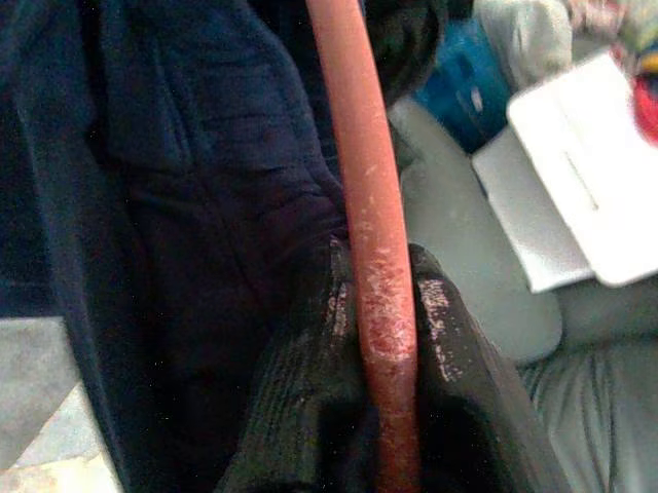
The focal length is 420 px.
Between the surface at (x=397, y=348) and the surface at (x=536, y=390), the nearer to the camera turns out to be the surface at (x=397, y=348).
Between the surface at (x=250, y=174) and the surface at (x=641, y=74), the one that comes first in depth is the surface at (x=250, y=174).
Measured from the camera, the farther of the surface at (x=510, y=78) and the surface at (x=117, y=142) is the surface at (x=510, y=78).
